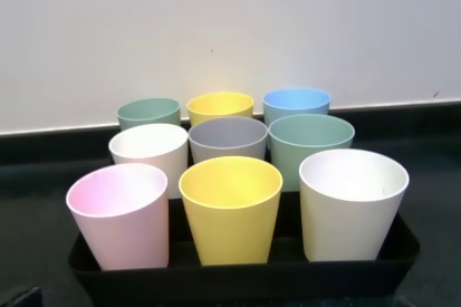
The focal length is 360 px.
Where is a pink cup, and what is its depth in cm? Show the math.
Location: (116, 199)
Endpoints: (115, 166), (120, 268)
Apparent span = √((120 - 115)² + (268 - 166)²) = 102 px
Physical span ≈ 8.2 cm
Distance from the camera = focal length × physical span / apparent span = 360 × 8.2 / 102 = 28.9 cm
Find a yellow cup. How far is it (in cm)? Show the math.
Location: (230, 184)
Endpoints: (229, 156), (234, 263)
Apparent span = √((234 - 229)² + (263 - 156)²) = 107 px
Physical span ≈ 8.6 cm
Distance from the camera = focal length × physical span / apparent span = 360 × 8.6 / 107 = 28.9 cm
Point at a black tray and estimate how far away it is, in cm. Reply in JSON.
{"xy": [297, 278], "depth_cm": 26.9}
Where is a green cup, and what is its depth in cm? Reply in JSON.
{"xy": [305, 134], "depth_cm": 35.8}
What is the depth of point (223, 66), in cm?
44.4
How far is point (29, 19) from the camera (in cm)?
42.3
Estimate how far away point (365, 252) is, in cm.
26.6
